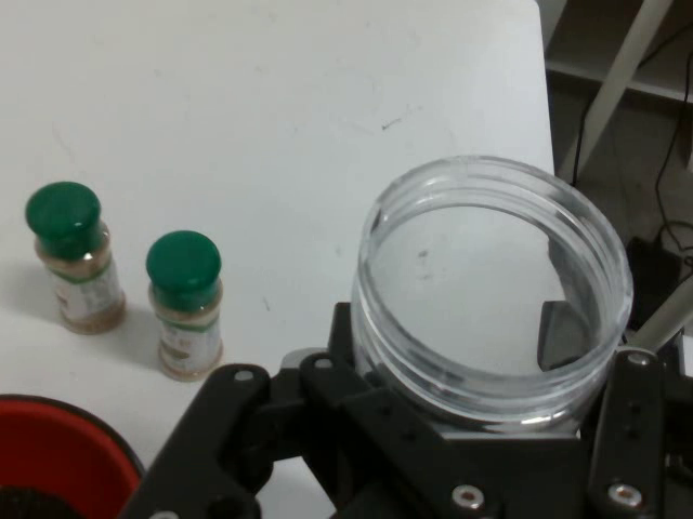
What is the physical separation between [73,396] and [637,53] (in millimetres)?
1061

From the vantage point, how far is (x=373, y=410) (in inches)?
4.53

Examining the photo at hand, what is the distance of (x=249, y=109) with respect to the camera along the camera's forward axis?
21.69 inches

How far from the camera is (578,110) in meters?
1.47

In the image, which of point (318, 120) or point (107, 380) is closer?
point (107, 380)

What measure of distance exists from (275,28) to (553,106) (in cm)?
101.1

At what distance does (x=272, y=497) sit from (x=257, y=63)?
0.38m

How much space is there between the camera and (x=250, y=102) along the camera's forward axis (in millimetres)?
557

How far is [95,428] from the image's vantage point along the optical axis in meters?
0.31

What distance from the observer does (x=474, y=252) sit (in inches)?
7.30

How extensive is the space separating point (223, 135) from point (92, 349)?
20.8 cm

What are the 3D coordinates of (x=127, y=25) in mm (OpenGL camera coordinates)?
(-199, 211, -597)

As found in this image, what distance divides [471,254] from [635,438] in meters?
0.08

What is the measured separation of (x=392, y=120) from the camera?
22.33 inches

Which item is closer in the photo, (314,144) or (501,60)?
(314,144)

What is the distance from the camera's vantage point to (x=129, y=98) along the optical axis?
53.9 cm

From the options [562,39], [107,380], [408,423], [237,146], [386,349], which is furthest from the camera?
[562,39]

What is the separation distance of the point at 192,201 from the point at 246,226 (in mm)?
45

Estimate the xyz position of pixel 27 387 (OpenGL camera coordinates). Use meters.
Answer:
(-0.185, -0.075, -0.382)

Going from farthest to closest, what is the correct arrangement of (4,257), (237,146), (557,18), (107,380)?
(557,18) > (237,146) > (4,257) > (107,380)

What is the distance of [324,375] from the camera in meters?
0.14

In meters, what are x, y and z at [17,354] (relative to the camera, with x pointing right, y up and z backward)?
(-0.196, -0.057, -0.394)

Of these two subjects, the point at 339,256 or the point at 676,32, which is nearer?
the point at 339,256
